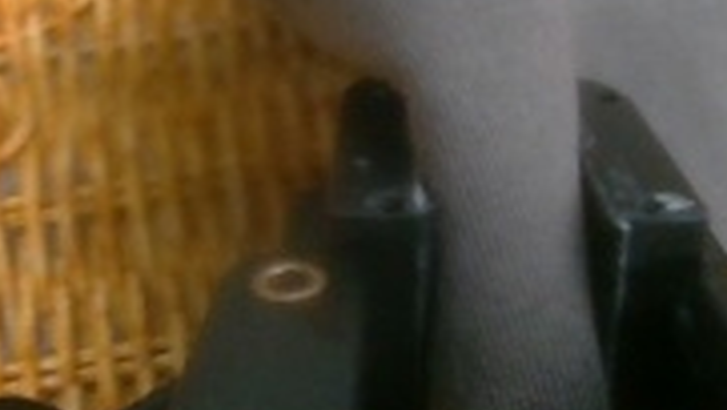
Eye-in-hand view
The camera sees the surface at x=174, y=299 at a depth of 0.155m.
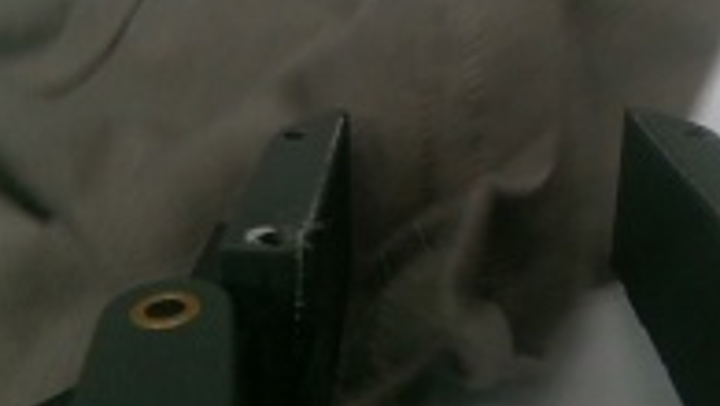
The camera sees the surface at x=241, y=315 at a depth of 0.078m.
